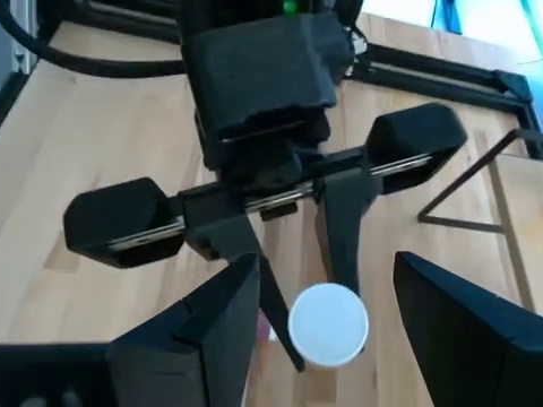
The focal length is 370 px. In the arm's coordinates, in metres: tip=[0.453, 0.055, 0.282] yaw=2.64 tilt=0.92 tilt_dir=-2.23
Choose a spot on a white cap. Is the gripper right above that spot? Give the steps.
White cap: at (329, 315)
Spot straight below the gripper: (321, 281)
Offset right in the picture ≈ 0.003 m
Offset up in the picture ≈ -0.011 m
Picture right, in the arm's axes = (cos(yaw), sin(yaw)) = (cos(2.64), sin(2.64)) = (-0.877, 0.481)
Picture up, in the arm's axes = (-sin(yaw), cos(yaw)) = (-0.481, -0.877)
Move = offset right × picture right + offset up × picture up = 0.003 × (-0.877, 0.481) + (-0.011) × (-0.481, -0.877) = (0.003, 0.011) m
Goal = tip + move = (0.453, 0.055) + (0.003, 0.011) = (0.456, 0.066) m
Distance to move = √(0.003² + 0.011²) = 0.011 m
Lined up (within 0.02 m)? 0.011 < 0.02, so yes
